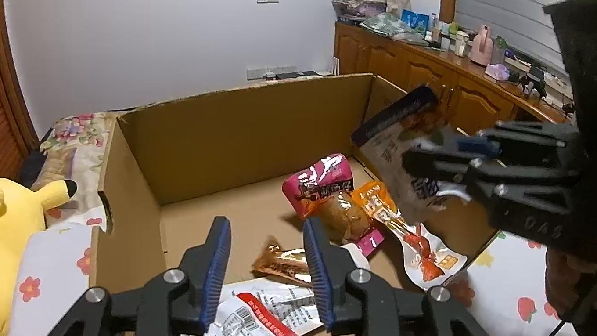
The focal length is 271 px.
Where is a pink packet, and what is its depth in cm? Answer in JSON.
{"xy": [321, 180], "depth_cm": 27.2}
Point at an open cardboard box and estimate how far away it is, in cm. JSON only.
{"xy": [249, 126], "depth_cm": 28.8}
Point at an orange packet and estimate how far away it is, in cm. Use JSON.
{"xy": [380, 206], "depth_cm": 27.5}
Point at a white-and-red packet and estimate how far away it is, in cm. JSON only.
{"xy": [244, 334], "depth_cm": 16.2}
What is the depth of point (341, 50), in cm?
202.6
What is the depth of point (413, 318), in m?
0.063
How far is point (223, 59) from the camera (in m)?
1.889
